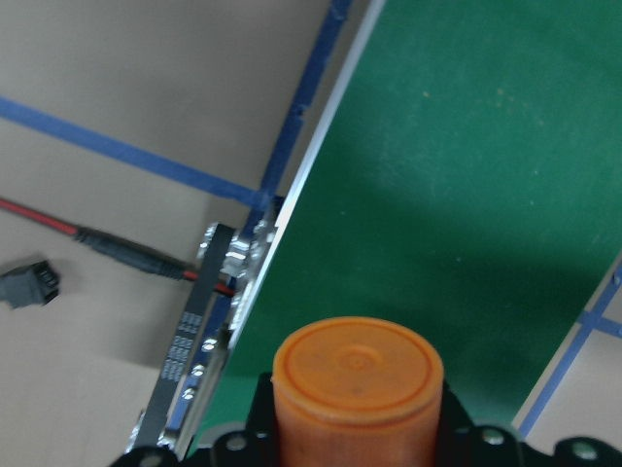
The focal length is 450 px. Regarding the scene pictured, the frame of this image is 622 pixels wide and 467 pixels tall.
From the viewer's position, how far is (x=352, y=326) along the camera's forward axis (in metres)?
0.126

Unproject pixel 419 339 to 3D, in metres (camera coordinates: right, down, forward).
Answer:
(0.028, 0.028, 0.122)

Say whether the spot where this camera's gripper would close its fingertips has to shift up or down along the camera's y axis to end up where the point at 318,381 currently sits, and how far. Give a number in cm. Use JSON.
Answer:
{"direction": "up", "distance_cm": 2.3}

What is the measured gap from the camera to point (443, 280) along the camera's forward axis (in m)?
0.203

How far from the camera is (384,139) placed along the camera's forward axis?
0.594 feet

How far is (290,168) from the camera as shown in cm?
25.2

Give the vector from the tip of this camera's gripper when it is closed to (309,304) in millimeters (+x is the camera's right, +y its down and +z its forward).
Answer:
(-14, -27, 39)

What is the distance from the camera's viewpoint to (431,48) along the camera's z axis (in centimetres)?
17.2

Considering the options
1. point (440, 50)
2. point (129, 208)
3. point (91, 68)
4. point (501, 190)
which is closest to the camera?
point (440, 50)

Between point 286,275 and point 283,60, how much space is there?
0.116 m

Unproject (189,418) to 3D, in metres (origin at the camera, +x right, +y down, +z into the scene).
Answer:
(-0.059, 0.086, 0.212)

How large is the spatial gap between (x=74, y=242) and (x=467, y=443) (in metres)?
0.228

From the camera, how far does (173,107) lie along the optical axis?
0.236 metres

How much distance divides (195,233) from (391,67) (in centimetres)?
14.3

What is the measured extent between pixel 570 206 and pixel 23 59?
267 millimetres

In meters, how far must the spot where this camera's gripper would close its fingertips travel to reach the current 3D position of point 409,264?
0.066

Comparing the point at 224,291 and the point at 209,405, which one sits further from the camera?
the point at 224,291

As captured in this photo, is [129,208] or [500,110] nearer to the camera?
[500,110]

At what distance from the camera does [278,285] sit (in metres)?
0.195

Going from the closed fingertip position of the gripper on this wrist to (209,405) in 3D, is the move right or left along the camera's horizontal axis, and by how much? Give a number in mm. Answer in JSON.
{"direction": "left", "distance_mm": 61}

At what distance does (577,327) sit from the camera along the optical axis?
0.309 metres

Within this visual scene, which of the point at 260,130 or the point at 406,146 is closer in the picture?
the point at 406,146

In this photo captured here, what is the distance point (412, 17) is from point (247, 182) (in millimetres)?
123

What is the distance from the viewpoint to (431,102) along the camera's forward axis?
0.586 ft

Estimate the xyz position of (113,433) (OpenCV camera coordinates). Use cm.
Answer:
(-13.0, 12.8, 29.1)

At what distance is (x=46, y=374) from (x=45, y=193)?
11.3 centimetres

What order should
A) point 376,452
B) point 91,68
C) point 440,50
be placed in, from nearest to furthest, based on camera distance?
point 376,452
point 440,50
point 91,68
